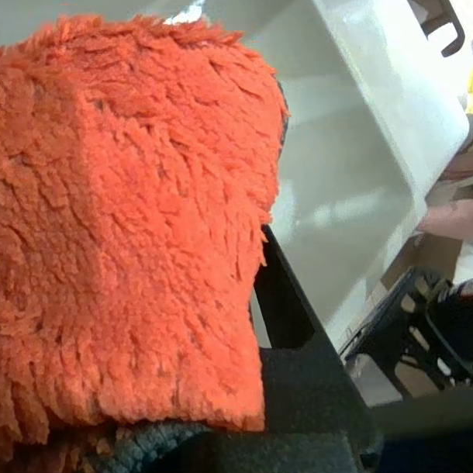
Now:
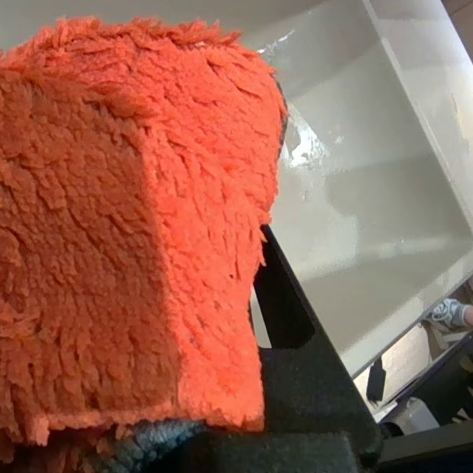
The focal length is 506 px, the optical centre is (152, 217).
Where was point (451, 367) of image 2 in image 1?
[394, 310]
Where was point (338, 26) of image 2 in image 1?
out of view
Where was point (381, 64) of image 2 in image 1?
[306, 15]
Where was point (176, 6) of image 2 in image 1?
out of view
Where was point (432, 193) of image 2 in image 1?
[367, 149]
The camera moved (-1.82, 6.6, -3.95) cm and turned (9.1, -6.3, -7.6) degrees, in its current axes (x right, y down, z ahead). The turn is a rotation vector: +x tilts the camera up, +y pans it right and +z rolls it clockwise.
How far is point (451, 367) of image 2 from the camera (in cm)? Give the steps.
Match in image 1: (394, 310)
Lens distortion: small
With the camera's turn undone = (394, 310) rotated by (-9.1, 6.3, 7.6) degrees = (459, 445)
Disparity in y = 445 - 367 = 78 px
Pixels from centre = 445 - 217 = 228 px
Depth = (focal length * move down - pixels from centre * move ahead) / disparity = (506 * 6.6 - 228 * (-3.95)) / 78 = (3339.6 - (-900.6)) / 78 = 4240.2 / 78 = 54.4 cm
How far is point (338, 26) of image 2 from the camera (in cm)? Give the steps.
Match in image 1: out of view, so can't triangulate
Estimated depth ≈ 52.9 cm
